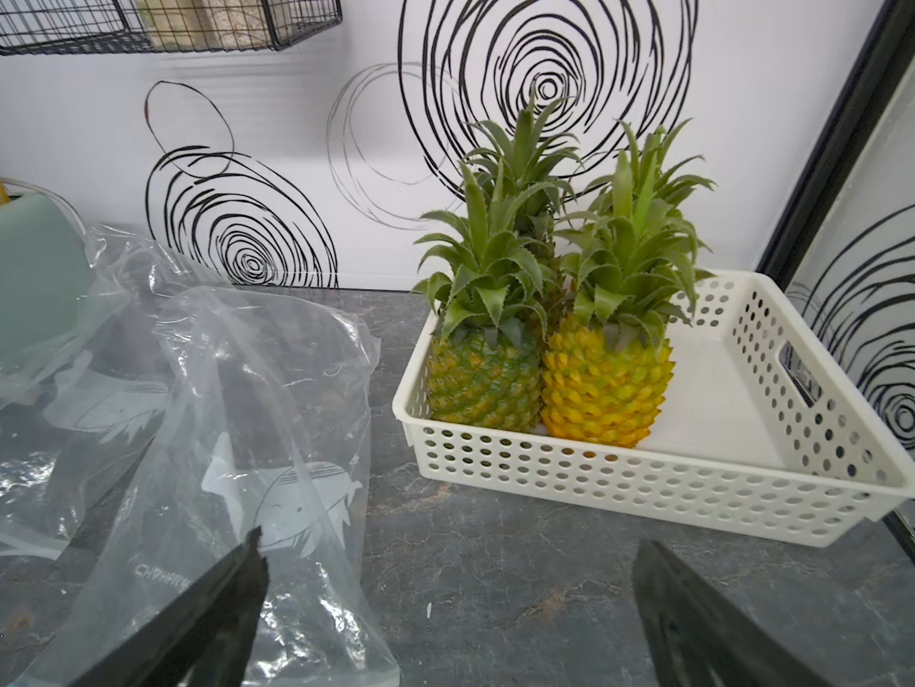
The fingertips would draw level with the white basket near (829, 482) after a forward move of 11 cm.
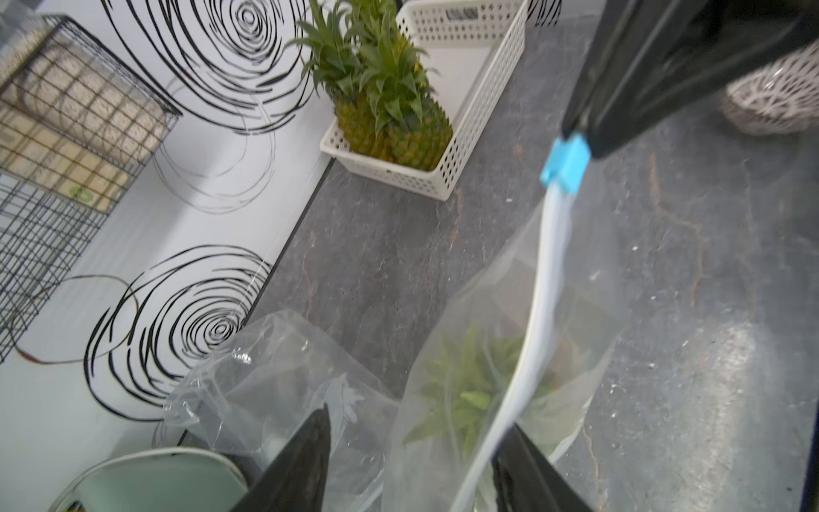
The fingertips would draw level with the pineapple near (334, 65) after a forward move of 38 cm.
